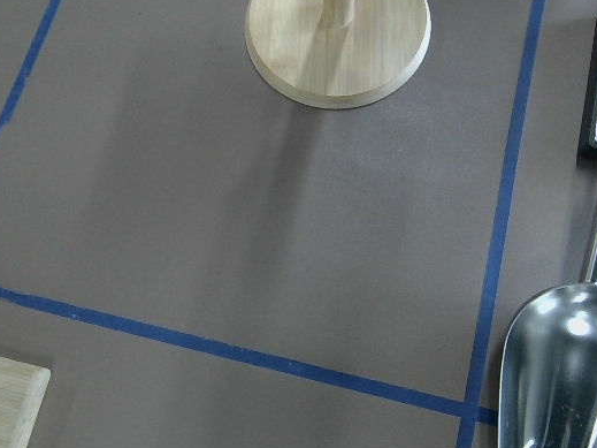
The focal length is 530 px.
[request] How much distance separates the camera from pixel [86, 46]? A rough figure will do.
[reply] Around 45 cm.
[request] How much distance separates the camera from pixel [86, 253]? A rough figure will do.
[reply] Around 40 cm.
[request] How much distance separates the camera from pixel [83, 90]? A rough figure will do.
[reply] Around 44 cm.
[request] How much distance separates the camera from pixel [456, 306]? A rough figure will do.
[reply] Around 38 cm.
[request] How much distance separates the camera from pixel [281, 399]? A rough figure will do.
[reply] Around 37 cm.
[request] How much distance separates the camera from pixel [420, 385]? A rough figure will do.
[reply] Around 37 cm.
